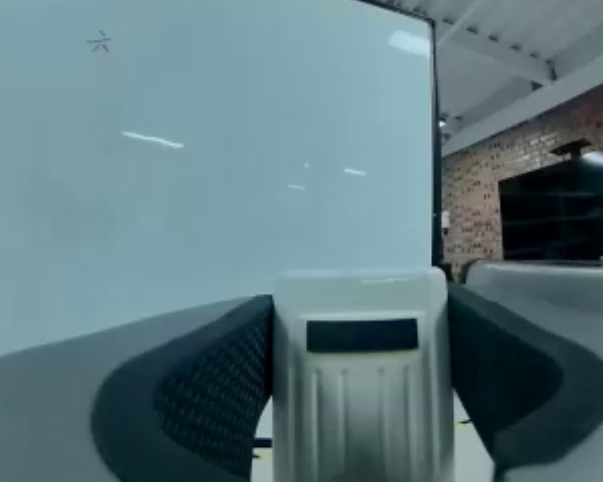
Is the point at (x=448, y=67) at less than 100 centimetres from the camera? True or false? false
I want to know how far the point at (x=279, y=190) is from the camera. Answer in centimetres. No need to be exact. 51 centimetres
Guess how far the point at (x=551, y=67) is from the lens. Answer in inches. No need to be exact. 75 inches
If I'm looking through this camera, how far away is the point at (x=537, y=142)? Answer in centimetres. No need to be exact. 221 centimetres
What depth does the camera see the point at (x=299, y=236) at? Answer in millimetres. 515 millimetres
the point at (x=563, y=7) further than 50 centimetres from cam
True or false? true
